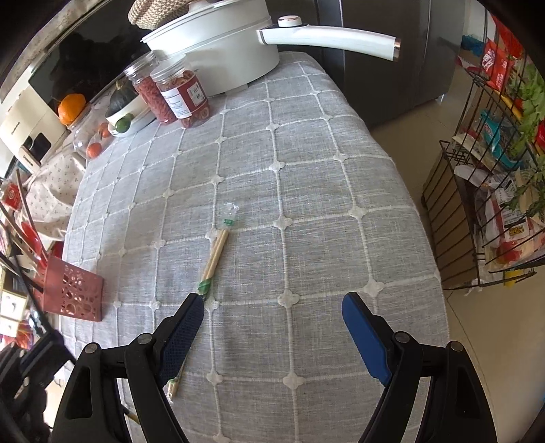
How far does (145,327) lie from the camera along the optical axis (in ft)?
0.60

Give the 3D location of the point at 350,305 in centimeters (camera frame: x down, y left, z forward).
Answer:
(3.5, -4.1, 10.4)

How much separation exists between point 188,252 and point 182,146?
6.85 inches

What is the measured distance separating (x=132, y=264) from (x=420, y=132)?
2.880 ft

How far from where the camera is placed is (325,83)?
259mm

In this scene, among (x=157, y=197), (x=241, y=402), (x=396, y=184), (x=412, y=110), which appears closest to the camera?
(x=241, y=402)

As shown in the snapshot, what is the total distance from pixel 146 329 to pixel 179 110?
297 mm

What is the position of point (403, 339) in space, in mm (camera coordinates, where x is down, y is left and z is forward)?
(42, -54, 68)

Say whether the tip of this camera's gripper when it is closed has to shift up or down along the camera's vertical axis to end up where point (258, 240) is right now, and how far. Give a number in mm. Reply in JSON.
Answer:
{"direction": "up", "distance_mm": 36}

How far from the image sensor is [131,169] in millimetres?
285

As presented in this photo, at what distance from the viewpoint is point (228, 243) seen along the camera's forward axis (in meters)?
0.20

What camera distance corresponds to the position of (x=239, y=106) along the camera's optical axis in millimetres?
274

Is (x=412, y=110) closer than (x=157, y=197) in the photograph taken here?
No

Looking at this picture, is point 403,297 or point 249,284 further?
point 249,284

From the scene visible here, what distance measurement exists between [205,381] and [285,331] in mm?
91

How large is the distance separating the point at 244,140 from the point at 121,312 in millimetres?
267

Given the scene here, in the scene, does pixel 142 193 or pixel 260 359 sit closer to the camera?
pixel 260 359

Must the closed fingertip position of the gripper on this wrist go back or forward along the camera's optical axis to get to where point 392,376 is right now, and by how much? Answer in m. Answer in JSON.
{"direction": "back", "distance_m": 0.076}

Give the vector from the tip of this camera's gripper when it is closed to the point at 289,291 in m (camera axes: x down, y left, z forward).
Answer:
(0.007, -0.011, 0.041)

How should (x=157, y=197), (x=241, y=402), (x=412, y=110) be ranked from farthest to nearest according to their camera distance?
(x=412, y=110)
(x=157, y=197)
(x=241, y=402)

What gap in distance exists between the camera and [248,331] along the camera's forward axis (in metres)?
0.17

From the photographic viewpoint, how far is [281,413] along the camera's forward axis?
0.13 metres

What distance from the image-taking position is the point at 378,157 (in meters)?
0.20

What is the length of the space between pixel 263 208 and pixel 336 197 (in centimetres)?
7.1

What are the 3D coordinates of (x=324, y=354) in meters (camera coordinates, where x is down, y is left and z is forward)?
(0.090, -0.039, 0.144)

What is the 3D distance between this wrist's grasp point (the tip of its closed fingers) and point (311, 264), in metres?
0.06

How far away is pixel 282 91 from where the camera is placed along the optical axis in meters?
0.27
